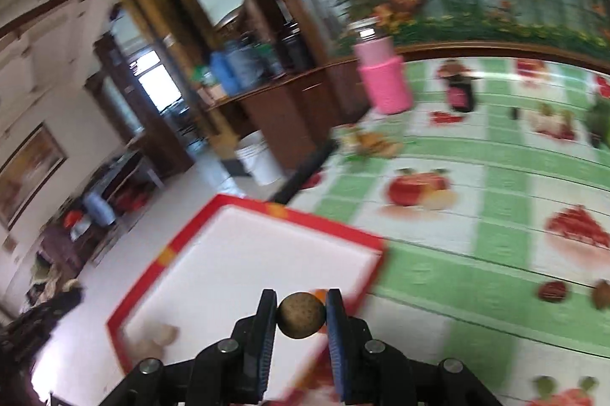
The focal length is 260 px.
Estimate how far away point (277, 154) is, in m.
1.774
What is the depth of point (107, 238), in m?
3.020
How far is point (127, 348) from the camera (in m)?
0.260
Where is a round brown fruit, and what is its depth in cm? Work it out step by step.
Location: (302, 315)
Edges: (301, 292), (301, 339)
Span in the image = 339 - 292 = 47 px
Real span ≈ 2.2 cm
Distance = focal length × real span / span in the image = 260 × 2.2 / 47 = 12.2 cm
